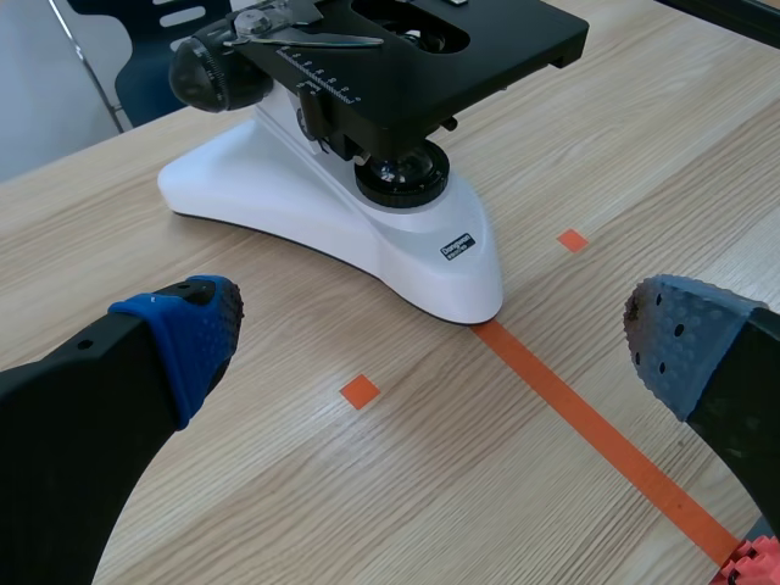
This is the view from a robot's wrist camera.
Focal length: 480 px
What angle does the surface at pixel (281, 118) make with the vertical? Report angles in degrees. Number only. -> 1
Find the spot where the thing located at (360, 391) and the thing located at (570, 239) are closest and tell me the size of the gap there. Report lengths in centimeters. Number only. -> 20
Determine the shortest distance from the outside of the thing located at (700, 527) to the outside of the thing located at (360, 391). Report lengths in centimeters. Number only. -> 8
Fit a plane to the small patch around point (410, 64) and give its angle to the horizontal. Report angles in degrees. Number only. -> 0
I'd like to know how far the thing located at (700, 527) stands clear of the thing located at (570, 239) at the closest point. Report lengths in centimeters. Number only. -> 10
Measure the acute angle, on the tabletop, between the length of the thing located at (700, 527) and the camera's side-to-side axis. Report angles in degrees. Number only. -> 52
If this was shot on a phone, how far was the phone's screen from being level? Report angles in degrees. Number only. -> 36
